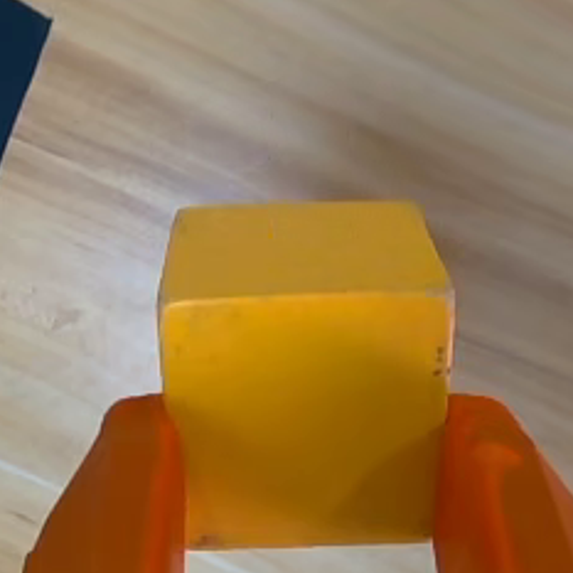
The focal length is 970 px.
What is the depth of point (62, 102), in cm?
27.6
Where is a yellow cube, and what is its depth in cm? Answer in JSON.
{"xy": [303, 313], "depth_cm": 12.9}
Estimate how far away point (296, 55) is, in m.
0.27
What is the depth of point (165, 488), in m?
0.12
